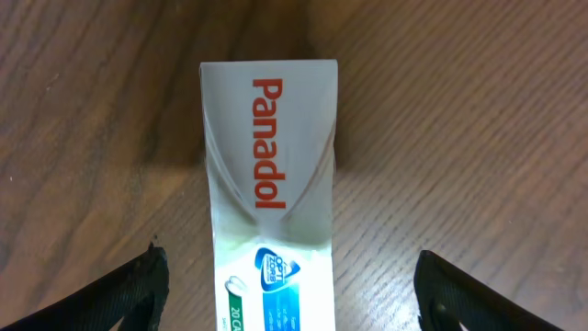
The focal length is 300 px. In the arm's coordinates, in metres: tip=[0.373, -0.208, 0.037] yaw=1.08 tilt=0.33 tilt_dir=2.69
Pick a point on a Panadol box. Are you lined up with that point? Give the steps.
Panadol box: pixel (268, 97)
Going straight down, the gripper lands at: (291, 251)
Gap right in the picture ≈ -0.008 m
Gap up in the picture ≈ 0.057 m
Picture right, in the arm's axes = (cos(yaw), sin(yaw)) = (cos(1.08), sin(1.08)) = (0.471, 0.882)
Picture up, in the arm's axes = (-sin(yaw), cos(yaw)) = (-0.882, 0.471)
Move = gap right × picture right + gap up × picture up = -0.008 × (0.471, 0.882) + 0.057 × (-0.882, 0.471) = (-0.054, 0.020) m
Target = tip + move = (0.373, -0.208) + (-0.054, 0.020) = (0.319, -0.188) m
Length of the move = √((-0.054)² + 0.020²) = 0.058 m
Lined up (within 0.02 m)? 0.058 ≥ 0.02, so no
